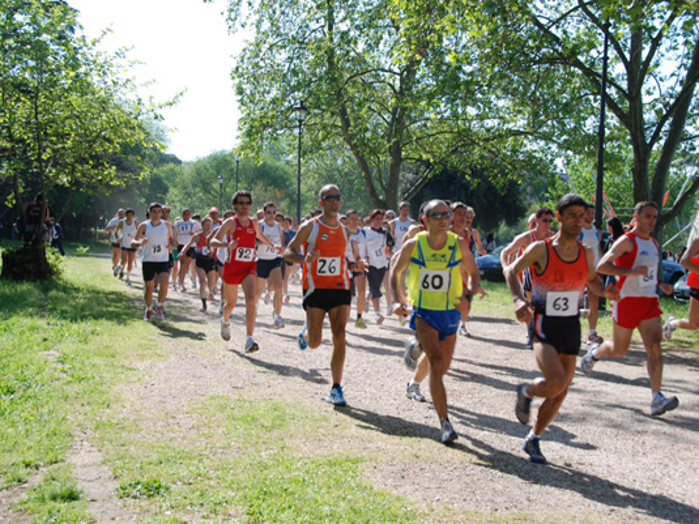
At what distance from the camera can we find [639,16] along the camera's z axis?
1242 centimetres

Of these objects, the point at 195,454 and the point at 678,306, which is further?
the point at 678,306

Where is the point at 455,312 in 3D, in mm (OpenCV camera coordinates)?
(909, 437, 6092)

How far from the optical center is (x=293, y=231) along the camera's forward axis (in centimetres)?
1875

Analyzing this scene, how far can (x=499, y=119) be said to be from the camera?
2578 cm

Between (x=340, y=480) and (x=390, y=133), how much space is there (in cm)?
2119

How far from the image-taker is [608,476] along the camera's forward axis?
510 centimetres

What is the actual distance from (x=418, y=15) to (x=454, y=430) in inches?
507

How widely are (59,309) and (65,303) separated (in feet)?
3.65

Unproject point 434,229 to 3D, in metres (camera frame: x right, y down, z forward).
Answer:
(0.73, -0.28, 6.13)

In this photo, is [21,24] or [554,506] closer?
[554,506]

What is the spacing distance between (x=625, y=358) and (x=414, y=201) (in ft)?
150

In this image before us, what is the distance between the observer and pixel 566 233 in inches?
214

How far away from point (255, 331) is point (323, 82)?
16215mm

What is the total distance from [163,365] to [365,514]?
5128mm

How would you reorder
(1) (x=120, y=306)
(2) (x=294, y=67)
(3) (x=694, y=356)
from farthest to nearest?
(2) (x=294, y=67), (1) (x=120, y=306), (3) (x=694, y=356)

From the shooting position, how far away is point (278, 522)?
3852 mm

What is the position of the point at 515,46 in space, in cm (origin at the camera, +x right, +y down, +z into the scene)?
(357, -463, 1526)

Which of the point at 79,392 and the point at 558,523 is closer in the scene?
the point at 558,523

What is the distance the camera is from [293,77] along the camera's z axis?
27791mm

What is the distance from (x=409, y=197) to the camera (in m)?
30.7

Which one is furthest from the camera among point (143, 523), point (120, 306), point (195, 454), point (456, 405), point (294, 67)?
point (294, 67)

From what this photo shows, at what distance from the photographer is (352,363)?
31.6ft
